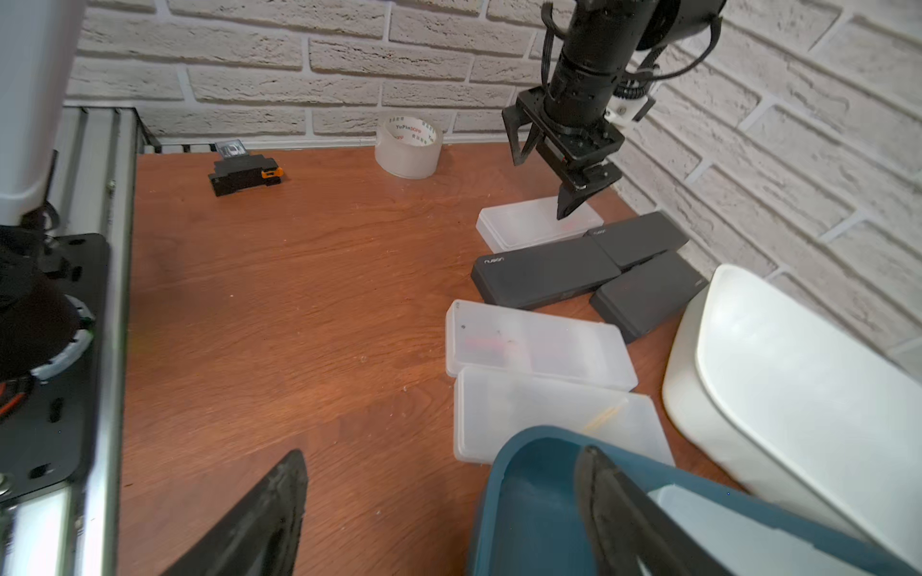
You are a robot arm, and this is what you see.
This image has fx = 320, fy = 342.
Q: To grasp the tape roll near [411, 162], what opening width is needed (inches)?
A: About 3.6 inches.
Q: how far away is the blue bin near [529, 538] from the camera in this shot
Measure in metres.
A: 0.238 metres from the camera.
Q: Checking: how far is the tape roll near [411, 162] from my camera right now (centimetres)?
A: Roughly 45.9 centimetres from the viewpoint.
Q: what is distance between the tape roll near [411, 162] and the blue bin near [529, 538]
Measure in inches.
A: That's roughly 16.4 inches.
